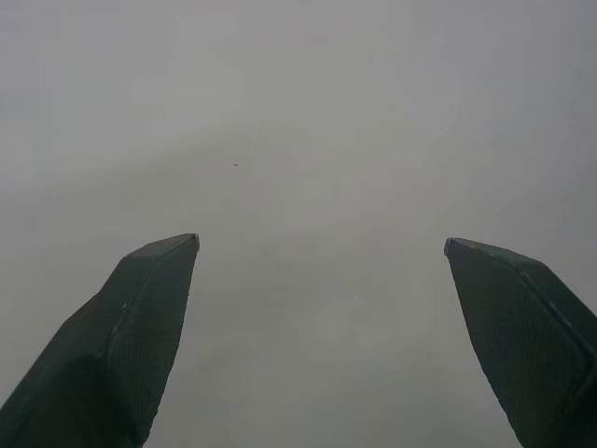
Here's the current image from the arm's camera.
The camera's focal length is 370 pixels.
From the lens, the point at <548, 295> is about 6.5 centimetres away.
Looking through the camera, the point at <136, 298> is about 6.4 centimetres away.
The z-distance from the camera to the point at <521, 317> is 6.9 centimetres.
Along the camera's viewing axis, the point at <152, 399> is 6.9 centimetres out.
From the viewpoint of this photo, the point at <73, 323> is 6.0 centimetres away.
